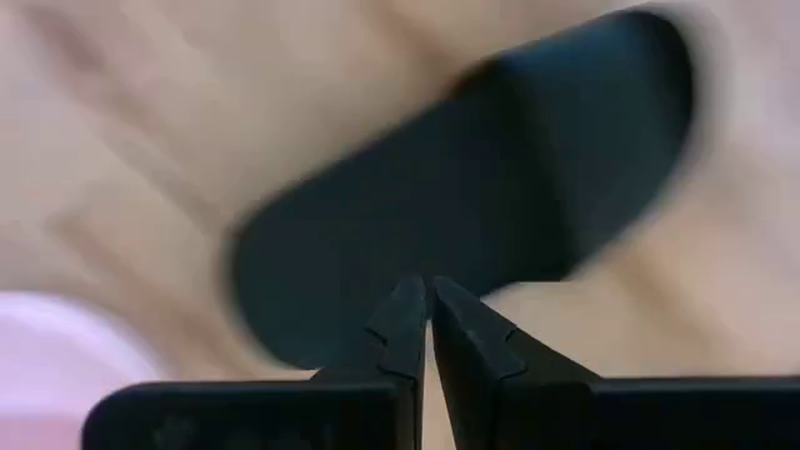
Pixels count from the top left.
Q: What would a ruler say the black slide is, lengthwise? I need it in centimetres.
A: 23.1 centimetres
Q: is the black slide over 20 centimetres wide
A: no
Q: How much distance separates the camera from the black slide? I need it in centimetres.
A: 17.0 centimetres
